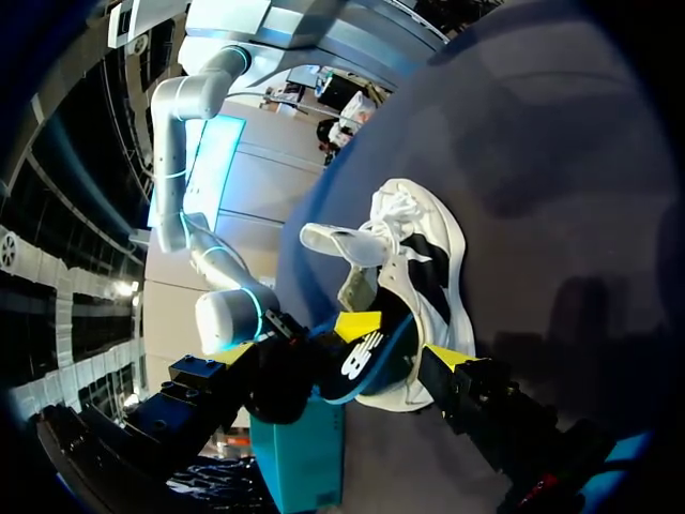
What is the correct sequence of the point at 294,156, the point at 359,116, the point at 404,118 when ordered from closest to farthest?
the point at 404,118, the point at 359,116, the point at 294,156

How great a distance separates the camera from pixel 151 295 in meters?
1.626

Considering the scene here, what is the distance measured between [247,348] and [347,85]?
2.883 m

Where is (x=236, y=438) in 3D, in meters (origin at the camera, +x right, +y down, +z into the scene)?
(-1.819, 3.066, 2.732)

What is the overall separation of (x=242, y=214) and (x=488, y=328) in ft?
7.562

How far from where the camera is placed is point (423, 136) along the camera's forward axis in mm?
317

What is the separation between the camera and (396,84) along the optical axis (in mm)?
640

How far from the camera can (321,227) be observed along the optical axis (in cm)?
19.1

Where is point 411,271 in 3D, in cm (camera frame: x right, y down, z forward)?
(6.3, 0.8, 19.5)

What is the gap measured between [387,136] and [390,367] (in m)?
0.427

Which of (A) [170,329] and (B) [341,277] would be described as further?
(A) [170,329]

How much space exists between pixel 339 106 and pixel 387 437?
2955 mm

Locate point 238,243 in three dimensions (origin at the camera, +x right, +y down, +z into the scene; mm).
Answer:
(-1015, -186, 2084)

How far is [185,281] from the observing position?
71.58 inches

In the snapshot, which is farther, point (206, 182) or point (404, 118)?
point (206, 182)

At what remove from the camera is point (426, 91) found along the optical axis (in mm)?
313

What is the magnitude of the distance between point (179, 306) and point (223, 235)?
85.0 cm

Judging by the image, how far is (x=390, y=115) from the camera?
41.2 centimetres

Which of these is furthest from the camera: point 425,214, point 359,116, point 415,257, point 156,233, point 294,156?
point 294,156

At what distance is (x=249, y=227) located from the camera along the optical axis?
7.022 feet

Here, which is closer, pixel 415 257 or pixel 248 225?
pixel 415 257

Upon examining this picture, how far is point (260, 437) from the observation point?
0.554m

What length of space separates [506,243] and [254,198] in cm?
237.5
